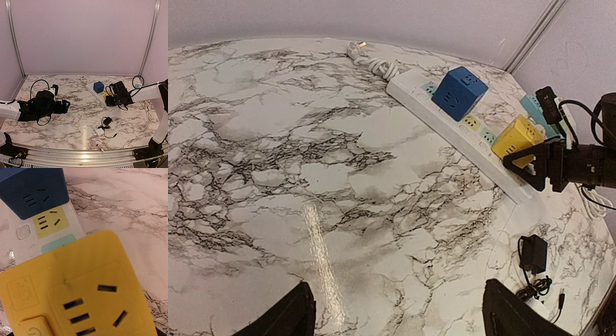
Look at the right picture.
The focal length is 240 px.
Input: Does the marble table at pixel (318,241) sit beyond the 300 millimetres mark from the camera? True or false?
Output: False.
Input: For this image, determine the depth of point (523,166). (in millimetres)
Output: Point (523,166) sits about 324 millimetres away.
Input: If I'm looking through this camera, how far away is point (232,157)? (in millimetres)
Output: It's roughly 235 millimetres from the lens.
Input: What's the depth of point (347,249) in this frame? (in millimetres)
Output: Approximately 231 millimetres.
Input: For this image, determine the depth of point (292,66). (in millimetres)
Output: Roughly 353 millimetres.
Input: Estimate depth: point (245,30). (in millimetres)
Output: Looks like 360 millimetres.
